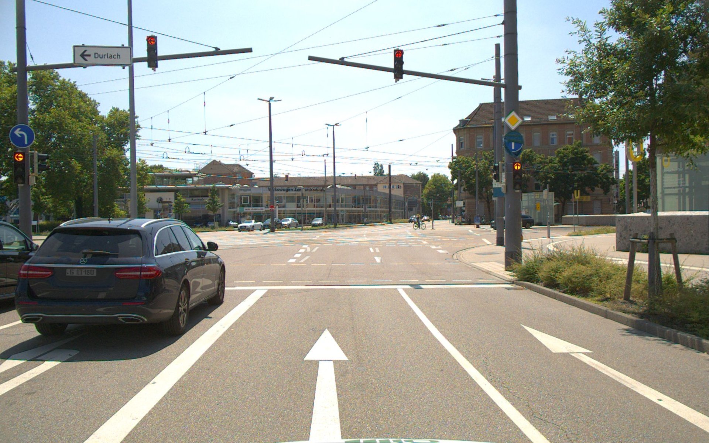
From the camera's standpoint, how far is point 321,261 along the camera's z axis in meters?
22.3

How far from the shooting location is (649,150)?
10.2m

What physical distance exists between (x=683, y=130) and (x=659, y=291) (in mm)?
2728

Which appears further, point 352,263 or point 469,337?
point 352,263

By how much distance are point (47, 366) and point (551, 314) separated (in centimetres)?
747

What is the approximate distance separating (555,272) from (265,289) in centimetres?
640

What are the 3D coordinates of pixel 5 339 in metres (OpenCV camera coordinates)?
(-4.36, 1.42, 7.32)

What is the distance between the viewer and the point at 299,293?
41.4 feet

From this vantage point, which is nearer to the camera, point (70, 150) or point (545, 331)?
point (545, 331)

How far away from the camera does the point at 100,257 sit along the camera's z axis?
6.91 meters

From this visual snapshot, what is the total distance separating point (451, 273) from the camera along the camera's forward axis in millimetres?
17542

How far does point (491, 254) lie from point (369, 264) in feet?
21.2

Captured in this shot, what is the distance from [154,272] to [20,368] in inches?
65.0

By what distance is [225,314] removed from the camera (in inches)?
375

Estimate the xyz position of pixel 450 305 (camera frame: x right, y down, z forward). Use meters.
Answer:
(1.66, 1.54, 10.99)

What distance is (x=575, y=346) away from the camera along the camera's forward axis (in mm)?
7367

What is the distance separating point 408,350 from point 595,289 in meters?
6.05

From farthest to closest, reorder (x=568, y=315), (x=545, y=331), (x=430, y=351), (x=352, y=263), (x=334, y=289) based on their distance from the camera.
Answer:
(x=352, y=263)
(x=334, y=289)
(x=568, y=315)
(x=545, y=331)
(x=430, y=351)

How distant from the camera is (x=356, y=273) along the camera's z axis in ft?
57.4

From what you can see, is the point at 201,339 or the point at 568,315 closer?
the point at 201,339

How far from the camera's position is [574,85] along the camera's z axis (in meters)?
10.5

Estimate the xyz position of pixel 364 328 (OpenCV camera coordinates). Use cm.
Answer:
(6, 153, 863)

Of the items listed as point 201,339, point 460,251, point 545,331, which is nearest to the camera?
point 201,339
